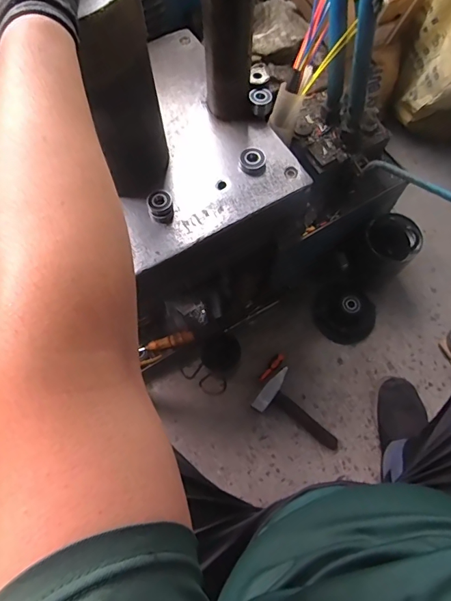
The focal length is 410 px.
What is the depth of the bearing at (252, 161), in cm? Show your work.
Edges: (252, 147), (252, 176)
Physical size across the line of sight ≈ 4.2 cm
Size in pixels = 176 - 147 = 29 px
Distance = focal length · physical size / size in pixels = 410 · 4.2 / 29 = 59.4 cm
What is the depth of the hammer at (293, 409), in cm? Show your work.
Edges: (279, 370), (335, 450)
Physical size across the line of sight ≈ 21.6 cm
Size in pixels = √((335 - 279)² + (450 - 370)²) = 98 px
Distance = focal length · physical size / size in pixels = 410 · 21.6 / 98 = 90.4 cm
